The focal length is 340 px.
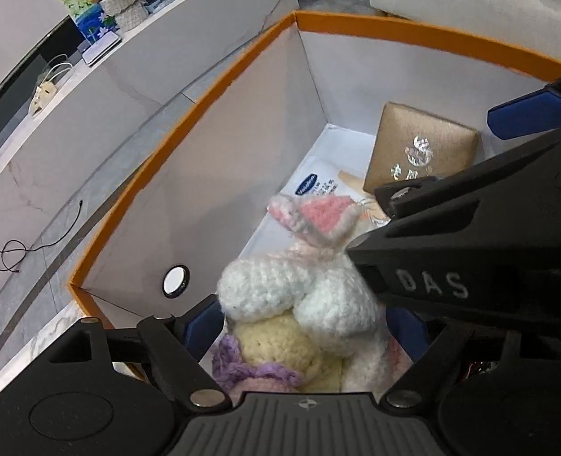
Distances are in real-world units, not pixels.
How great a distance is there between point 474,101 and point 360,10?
1.197 metres

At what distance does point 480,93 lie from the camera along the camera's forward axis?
15.9 centimetres

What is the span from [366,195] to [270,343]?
131mm

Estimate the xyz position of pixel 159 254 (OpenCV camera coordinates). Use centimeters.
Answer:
(-6.9, 1.5, 18.2)

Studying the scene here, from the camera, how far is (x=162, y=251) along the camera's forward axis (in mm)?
183

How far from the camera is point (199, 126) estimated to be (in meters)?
0.173

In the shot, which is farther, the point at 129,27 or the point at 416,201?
the point at 129,27

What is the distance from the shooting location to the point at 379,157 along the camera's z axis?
18.8 centimetres

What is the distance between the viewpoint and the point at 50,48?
3.015ft

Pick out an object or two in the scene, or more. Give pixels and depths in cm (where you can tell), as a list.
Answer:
- crocheted bunny (306, 293): 11.6 cm
- pink-lined ear (329, 212)

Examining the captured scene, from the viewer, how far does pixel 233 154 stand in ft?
0.669

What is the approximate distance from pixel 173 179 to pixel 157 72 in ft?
3.517

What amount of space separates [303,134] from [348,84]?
2.18 inches

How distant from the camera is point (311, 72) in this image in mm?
232

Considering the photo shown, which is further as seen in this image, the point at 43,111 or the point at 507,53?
the point at 43,111

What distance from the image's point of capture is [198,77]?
1146mm

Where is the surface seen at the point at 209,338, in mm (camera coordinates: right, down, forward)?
(-27, 41, 117)

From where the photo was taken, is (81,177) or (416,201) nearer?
(416,201)
